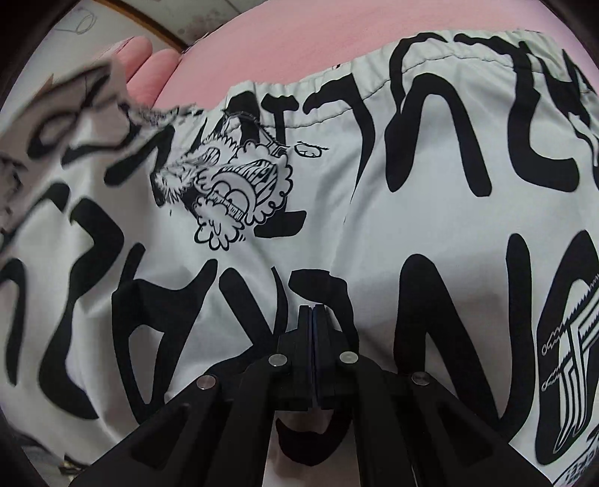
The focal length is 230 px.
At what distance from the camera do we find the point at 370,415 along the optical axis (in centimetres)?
5.4

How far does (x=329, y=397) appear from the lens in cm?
6.6

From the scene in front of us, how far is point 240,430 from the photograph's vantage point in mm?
50

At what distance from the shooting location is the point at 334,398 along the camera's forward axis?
0.219 ft
